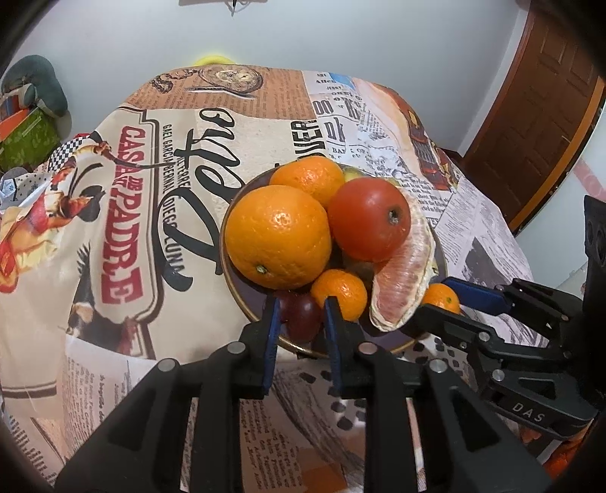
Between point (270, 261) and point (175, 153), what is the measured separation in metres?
0.214

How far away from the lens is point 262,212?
122mm

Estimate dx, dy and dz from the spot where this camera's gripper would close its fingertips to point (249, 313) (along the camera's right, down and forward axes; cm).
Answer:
(-3.3, 0.8, 0.6)

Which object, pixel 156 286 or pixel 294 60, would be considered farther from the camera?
pixel 294 60

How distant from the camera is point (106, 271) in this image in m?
0.133

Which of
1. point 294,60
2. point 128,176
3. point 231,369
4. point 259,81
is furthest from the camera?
point 294,60

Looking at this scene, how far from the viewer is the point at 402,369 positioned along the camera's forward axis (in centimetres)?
6.8

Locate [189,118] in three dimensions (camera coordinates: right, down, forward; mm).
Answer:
(-164, -180, 270)

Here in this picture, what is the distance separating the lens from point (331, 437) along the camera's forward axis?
106 mm

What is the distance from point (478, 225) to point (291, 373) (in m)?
0.312

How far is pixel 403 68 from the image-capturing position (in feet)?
3.424

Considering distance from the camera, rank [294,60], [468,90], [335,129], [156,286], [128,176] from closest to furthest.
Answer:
[156,286]
[128,176]
[335,129]
[294,60]
[468,90]

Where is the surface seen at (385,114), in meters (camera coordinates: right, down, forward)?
(0.153, -0.244, 0.372)

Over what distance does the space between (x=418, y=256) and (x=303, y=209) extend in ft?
0.262

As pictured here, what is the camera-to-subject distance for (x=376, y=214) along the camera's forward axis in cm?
11.4

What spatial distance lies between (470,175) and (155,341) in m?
2.365

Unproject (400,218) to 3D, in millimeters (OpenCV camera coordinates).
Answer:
(52, -14, 118)

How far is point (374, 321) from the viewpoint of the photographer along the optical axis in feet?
0.447

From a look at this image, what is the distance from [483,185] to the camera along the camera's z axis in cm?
155.6

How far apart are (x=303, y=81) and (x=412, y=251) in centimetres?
44.9

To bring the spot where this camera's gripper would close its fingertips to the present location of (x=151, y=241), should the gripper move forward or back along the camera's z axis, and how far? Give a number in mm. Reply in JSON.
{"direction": "forward", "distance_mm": 32}

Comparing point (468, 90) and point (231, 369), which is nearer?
point (231, 369)

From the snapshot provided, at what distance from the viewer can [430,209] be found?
25.8 centimetres

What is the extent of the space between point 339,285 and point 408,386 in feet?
0.260

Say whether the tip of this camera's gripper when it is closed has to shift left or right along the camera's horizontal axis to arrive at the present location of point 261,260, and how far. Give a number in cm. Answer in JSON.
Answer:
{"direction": "left", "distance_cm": 2.2}

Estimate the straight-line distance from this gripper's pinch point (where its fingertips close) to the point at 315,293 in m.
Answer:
0.012

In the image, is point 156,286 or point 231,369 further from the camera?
point 156,286
